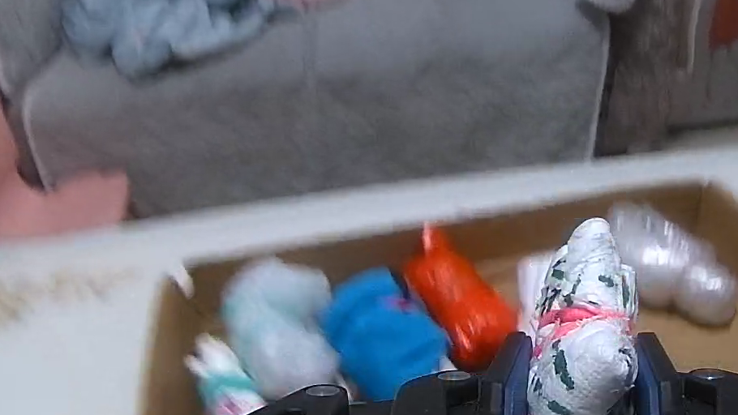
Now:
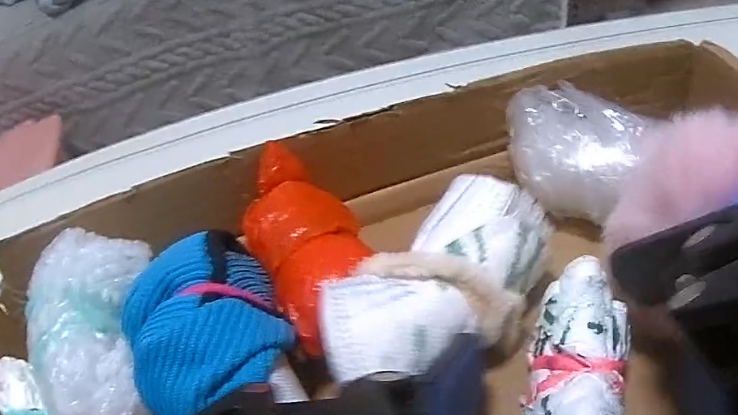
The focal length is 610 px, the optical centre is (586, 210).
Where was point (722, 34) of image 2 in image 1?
[733, 172]
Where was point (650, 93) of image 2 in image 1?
[673, 214]
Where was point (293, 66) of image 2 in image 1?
[349, 167]
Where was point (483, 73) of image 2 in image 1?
[552, 192]
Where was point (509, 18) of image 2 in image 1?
[544, 144]
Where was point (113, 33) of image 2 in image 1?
[188, 111]
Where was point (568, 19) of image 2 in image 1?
[594, 149]
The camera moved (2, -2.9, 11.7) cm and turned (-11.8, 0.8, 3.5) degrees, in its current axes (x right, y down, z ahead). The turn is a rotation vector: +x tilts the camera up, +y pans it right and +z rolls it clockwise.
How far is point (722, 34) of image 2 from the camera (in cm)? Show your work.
Match in image 1: (733, 172)
Lens distortion: too large to triangulate
Estimated depth ≈ 35.8 cm
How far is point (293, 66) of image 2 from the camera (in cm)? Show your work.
Match in image 1: (349, 167)
Lens distortion: too large to triangulate
Estimated depth ≈ 89.4 cm
